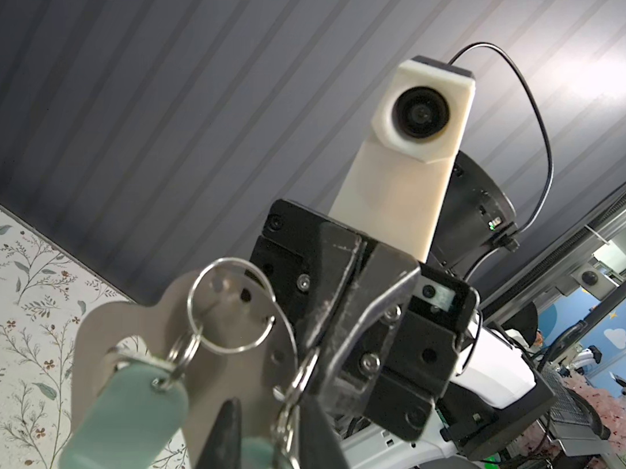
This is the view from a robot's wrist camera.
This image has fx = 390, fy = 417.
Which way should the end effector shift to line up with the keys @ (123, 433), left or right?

left

